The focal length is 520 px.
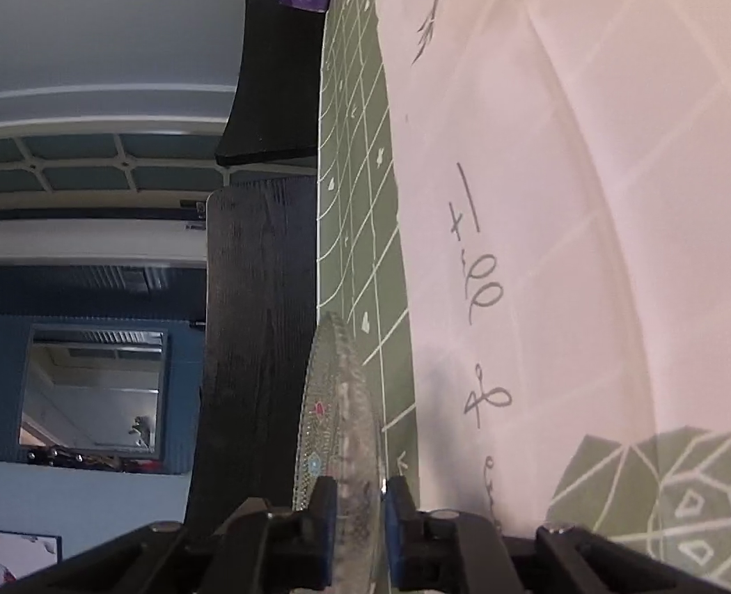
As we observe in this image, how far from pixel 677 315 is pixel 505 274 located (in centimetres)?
7.3

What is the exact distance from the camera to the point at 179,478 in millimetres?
1590

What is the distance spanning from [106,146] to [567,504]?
1773 mm

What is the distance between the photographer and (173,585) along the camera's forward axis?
0.230 ft

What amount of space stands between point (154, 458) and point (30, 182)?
4.208ft

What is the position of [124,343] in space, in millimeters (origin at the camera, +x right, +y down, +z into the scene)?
(-1316, 225, 2633)

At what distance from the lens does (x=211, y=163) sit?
5.622 feet

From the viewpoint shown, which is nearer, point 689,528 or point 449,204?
point 689,528

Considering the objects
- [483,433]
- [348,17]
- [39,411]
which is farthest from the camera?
[39,411]

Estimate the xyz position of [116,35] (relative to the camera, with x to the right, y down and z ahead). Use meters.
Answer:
(-0.560, -0.619, 0.995)

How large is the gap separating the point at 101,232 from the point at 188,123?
0.869 metres

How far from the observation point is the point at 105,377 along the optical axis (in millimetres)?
3201

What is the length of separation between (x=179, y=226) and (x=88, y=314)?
0.784 m

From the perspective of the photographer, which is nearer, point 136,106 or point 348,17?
point 348,17

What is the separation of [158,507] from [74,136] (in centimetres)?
125.2

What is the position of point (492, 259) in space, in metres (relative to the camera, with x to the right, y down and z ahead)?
(0.041, -0.013, 0.166)

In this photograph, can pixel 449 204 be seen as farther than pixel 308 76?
No

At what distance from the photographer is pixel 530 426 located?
13.4 centimetres

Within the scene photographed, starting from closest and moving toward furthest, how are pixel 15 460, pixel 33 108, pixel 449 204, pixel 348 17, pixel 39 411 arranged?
pixel 449 204 < pixel 348 17 < pixel 33 108 < pixel 15 460 < pixel 39 411

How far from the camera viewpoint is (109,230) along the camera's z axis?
1900 millimetres

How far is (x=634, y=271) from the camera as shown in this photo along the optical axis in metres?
0.100

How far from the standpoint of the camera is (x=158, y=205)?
6.372 ft

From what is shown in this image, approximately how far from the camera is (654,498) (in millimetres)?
85
